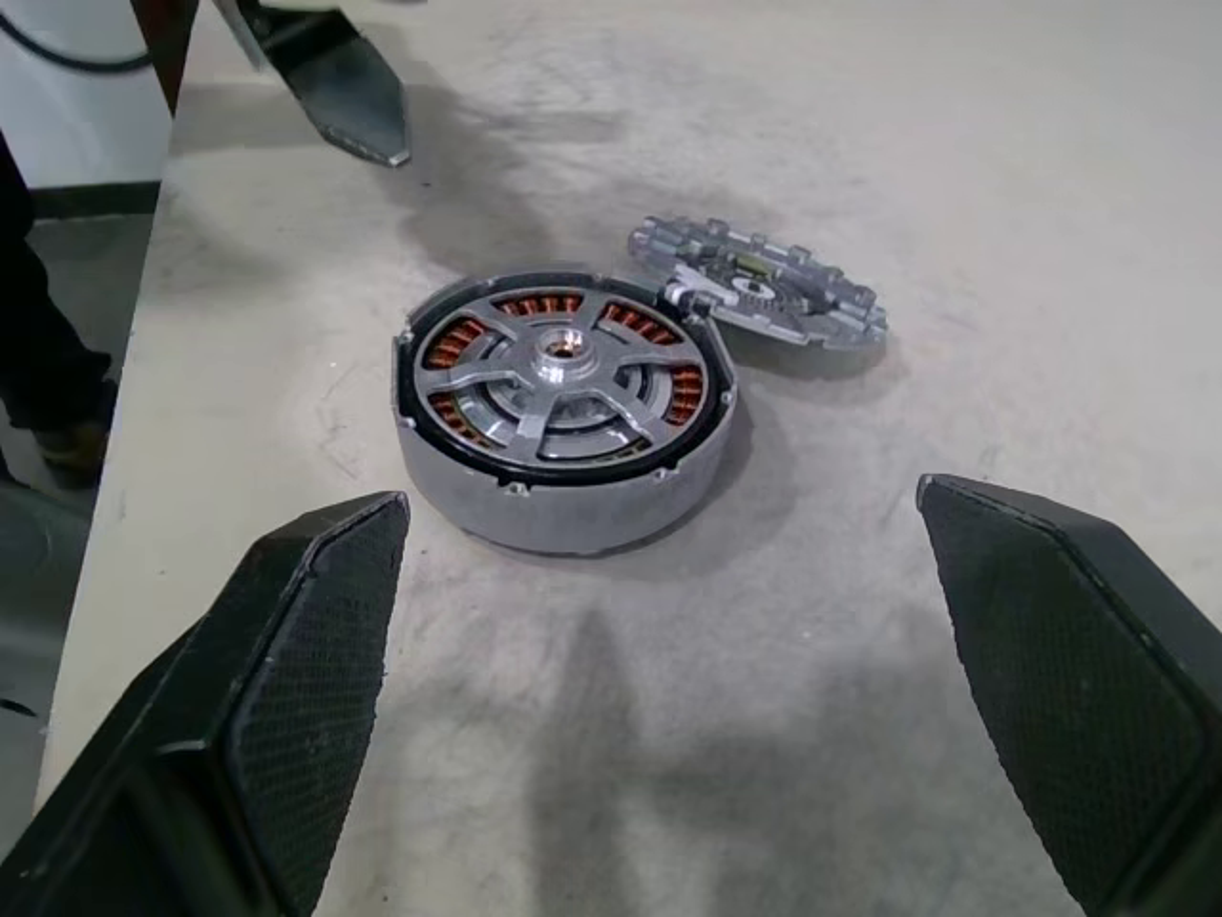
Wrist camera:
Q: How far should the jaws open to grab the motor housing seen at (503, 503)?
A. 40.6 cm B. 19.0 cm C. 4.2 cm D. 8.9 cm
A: D. 8.9 cm
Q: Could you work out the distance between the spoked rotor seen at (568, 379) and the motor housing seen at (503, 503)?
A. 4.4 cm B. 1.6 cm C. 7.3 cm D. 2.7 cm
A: A. 4.4 cm
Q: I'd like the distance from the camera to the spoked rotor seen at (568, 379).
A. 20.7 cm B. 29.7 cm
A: A. 20.7 cm
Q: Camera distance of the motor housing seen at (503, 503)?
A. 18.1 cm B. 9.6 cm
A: A. 18.1 cm
